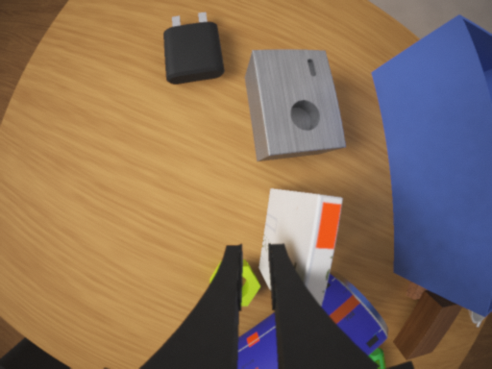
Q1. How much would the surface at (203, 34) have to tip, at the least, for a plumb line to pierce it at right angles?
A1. 0 degrees.

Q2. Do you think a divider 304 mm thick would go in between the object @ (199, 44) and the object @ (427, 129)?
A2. No.

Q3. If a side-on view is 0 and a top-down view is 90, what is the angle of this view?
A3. 83 degrees.

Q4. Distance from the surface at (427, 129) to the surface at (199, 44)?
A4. 181 mm.

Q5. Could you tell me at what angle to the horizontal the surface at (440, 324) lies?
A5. 12 degrees.

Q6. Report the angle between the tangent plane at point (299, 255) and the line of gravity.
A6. 0 degrees.

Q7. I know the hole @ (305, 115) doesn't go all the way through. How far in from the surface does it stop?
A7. 16 mm.

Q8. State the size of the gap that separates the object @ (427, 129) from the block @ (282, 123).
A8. 72 mm.

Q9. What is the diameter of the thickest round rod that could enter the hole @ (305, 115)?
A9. 19 mm.

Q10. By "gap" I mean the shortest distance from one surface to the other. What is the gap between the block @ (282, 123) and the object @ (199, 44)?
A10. 16 mm.

